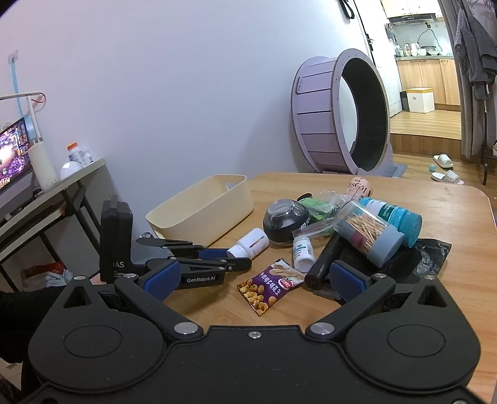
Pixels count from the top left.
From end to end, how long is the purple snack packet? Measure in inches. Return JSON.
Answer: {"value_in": 2.7}
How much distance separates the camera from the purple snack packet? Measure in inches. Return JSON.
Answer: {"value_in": 10.1}
